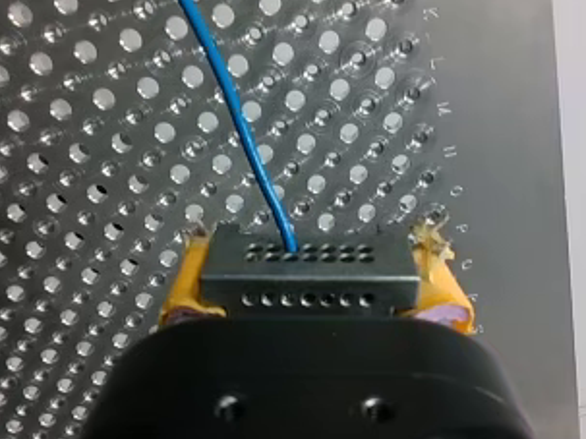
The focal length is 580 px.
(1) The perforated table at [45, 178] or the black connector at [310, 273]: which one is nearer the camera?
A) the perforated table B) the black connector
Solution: B)
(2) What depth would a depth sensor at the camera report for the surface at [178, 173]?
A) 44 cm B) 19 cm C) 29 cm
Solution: C)
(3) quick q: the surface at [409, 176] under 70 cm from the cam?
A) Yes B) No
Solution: A)
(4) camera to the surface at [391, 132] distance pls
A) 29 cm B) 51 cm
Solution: A)
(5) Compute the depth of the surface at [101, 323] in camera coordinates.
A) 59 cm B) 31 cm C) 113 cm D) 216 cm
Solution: B)
